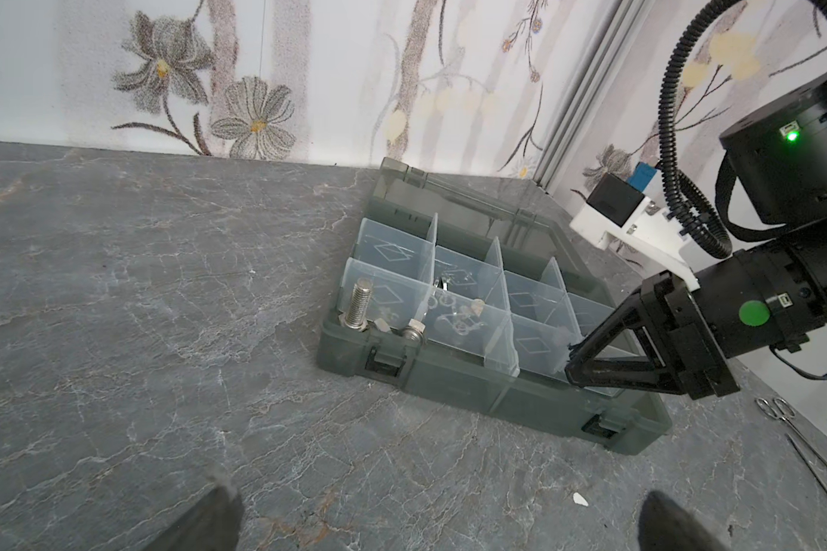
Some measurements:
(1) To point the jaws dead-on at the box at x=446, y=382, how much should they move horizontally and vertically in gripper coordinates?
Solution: right: 9 millimeters, then down: 115 millimeters
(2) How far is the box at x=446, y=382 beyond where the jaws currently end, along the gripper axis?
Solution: approximately 173 millimeters
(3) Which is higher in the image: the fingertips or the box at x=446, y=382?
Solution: the box at x=446, y=382
